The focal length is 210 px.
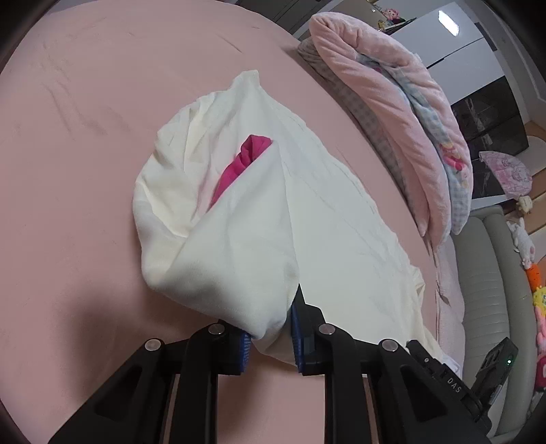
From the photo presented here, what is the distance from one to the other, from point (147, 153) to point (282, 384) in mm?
239

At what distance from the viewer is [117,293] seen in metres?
0.108

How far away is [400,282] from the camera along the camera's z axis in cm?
33.7

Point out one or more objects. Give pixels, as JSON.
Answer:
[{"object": "beige headboard", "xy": [491, 290]}, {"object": "garment", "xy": [246, 219]}]

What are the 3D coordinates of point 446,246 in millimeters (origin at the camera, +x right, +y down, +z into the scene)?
(956, 71, 840)

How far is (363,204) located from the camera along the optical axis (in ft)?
1.170

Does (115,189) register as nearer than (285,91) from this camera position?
Yes

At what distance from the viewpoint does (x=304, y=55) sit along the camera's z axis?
57.3 cm

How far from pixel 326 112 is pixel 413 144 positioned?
0.296 meters

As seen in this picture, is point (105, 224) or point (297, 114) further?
point (297, 114)

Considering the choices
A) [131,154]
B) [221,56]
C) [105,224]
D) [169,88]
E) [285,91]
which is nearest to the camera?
[105,224]

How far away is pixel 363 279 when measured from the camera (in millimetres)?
261

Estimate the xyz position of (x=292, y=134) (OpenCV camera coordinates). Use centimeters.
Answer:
(3.6, -15.2, 29.6)

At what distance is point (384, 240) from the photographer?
37.1 centimetres

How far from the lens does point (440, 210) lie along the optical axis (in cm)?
53.6

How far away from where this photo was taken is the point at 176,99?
19.3 centimetres

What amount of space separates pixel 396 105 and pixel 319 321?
65.3cm

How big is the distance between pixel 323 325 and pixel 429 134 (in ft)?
2.494
